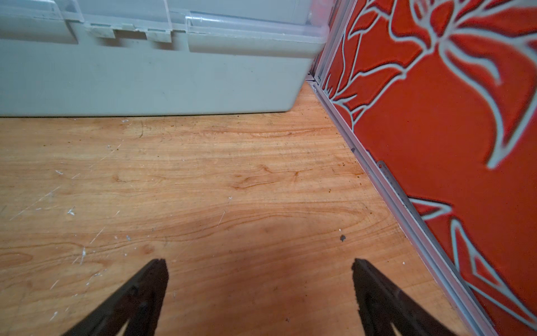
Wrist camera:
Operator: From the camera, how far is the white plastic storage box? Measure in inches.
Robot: The camera is 7.0 inches from the white plastic storage box.
